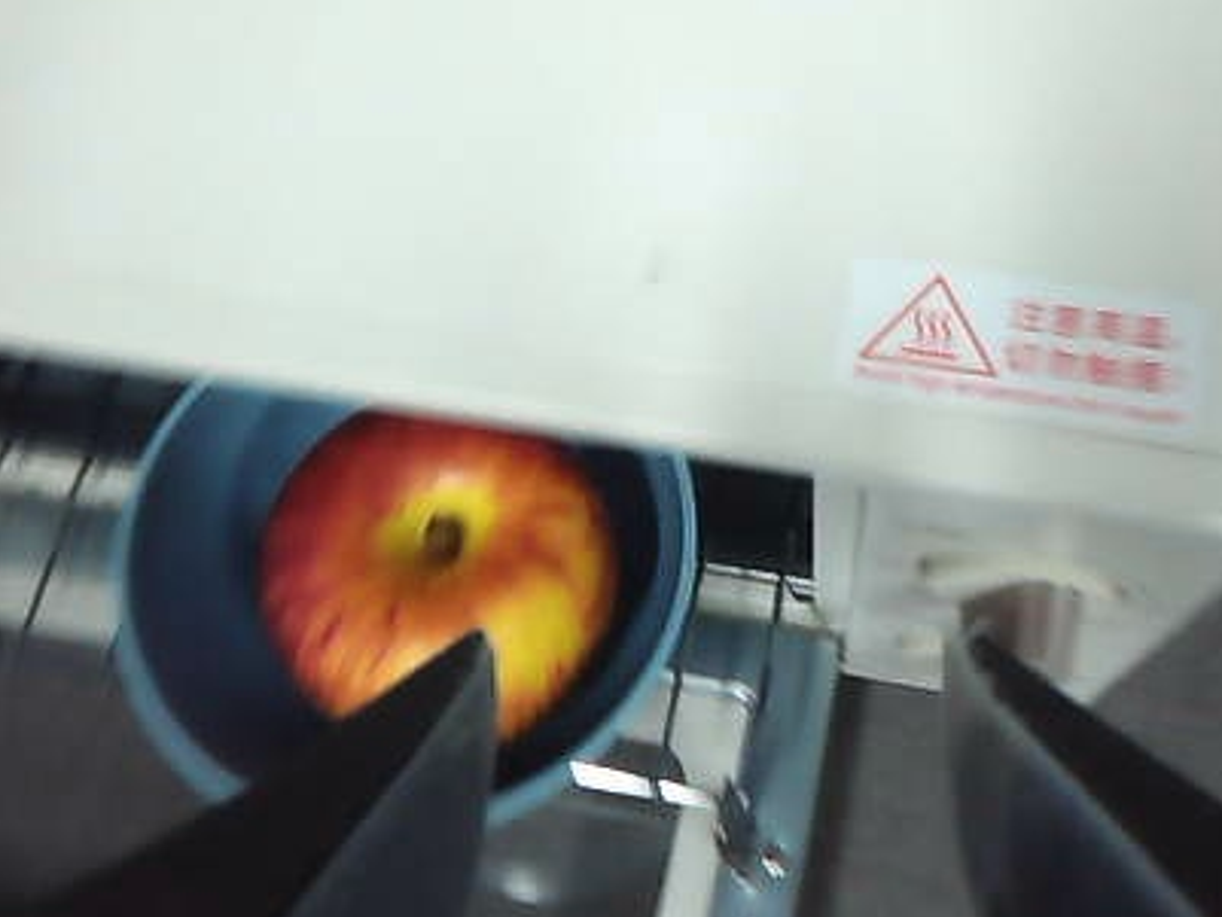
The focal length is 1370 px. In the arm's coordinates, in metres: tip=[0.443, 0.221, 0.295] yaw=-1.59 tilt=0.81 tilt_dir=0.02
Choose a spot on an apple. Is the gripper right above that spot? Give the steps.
Apple: at (440, 571)
Where the gripper would land: (754, 901)
Offset right in the image ≈ -0.060 m
Offset up in the image ≈ 0.050 m
Image right, in the arm's axes = (cos(yaw), sin(yaw)) = (cos(-1.59), sin(-1.59)) = (-0.019, -1.000)
Image up, in the arm's axes = (-sin(yaw), cos(yaw)) = (1.000, -0.019)
Move = offset right × image right + offset up × image up = -0.060 × (-0.019, -1.000) + 0.050 × (1.000, -0.019) = (0.051, 0.059) m
Goal = tip + move = (0.443, 0.221) + (0.051, 0.059) = (0.494, 0.280) m
Distance to move = √(0.051² + 0.059²) = 0.078 m
Lined up (within 0.02 m)? 0.078 ≥ 0.02, so no
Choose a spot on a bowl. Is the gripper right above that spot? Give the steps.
Bowl: at (193, 592)
Where the gripper would land: (754, 901)
Offset right in the image ≈ -0.115 m
Offset up in the image ≈ 0.051 m
Image right, in the arm's axes = (cos(yaw), sin(yaw)) = (cos(-1.59), sin(-1.59)) = (-0.019, -1.000)
Image up, in the arm's axes = (-sin(yaw), cos(yaw)) = (1.000, -0.019)
Move = offset right × image right + offset up × image up = -0.115 × (-0.019, -1.000) + 0.051 × (1.000, -0.019) = (0.053, 0.114) m
Goal = tip + move = (0.443, 0.221) + (0.053, 0.114) = (0.496, 0.335) m
Distance to move = √(0.053² + 0.114²) = 0.126 m
Lined up (within 0.02 m)? 0.126 ≥ 0.02, so no
